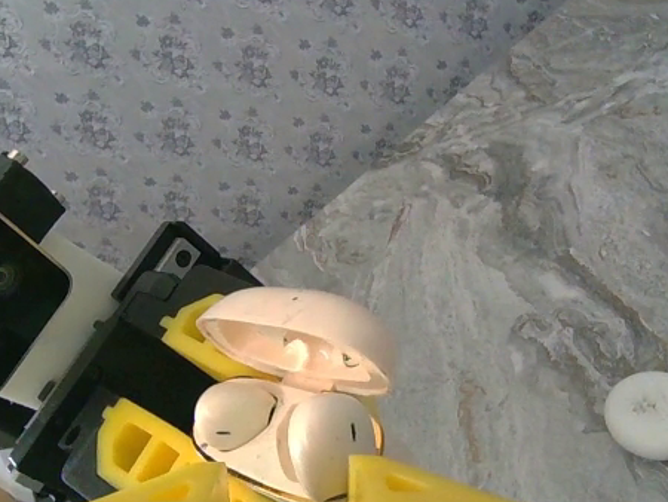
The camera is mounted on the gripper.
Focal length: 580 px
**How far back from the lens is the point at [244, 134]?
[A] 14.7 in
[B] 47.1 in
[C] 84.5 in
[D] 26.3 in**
[D] 26.3 in

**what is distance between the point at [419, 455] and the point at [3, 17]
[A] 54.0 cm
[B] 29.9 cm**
[A] 54.0 cm

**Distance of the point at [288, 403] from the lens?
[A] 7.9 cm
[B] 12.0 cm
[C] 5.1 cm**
[B] 12.0 cm

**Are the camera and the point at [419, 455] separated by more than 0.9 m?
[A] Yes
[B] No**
[B] No

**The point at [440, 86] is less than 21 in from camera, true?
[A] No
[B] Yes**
[A] No

